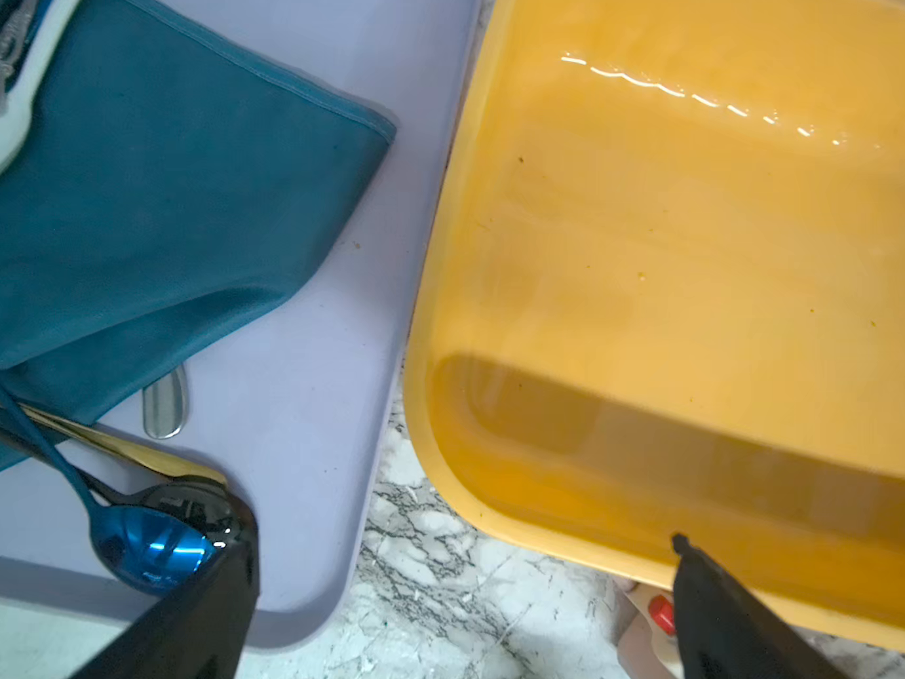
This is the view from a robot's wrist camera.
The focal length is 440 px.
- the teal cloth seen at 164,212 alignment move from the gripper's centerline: left by 14.0 cm, then up by 3.5 cm
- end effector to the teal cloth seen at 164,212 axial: 15.0 cm
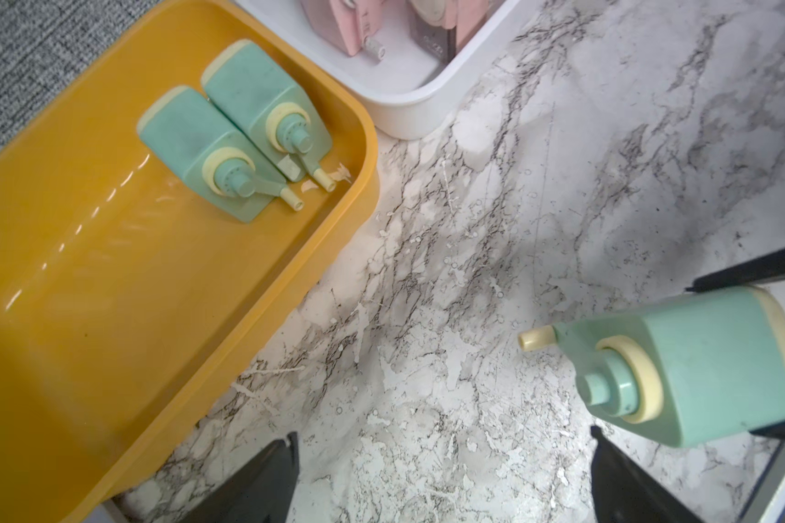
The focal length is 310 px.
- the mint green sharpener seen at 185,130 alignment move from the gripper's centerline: left by 17.2 cm, then up by 7.8 cm
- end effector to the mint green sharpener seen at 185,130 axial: 17.0 cm
